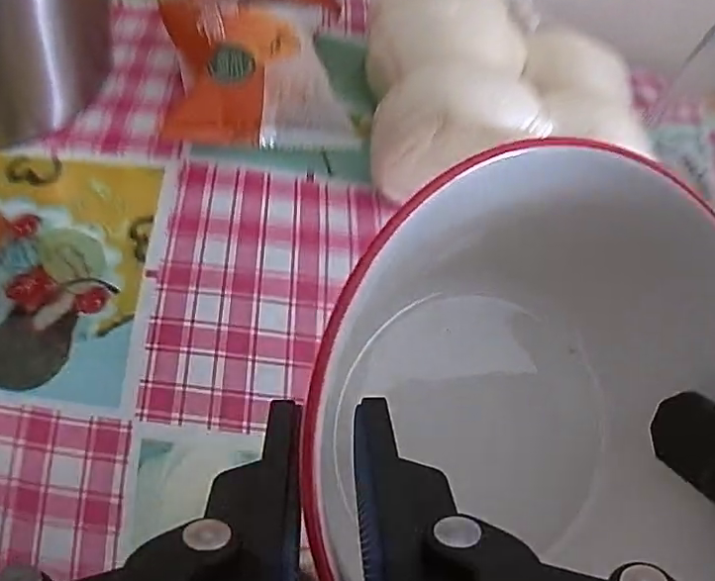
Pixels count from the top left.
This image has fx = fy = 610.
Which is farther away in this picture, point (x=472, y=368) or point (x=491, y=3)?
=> point (x=491, y=3)
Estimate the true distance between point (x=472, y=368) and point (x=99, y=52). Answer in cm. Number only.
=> 23.6
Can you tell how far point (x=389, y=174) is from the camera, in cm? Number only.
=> 26.6
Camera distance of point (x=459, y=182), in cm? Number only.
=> 11.3
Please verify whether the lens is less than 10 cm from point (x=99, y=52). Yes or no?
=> No
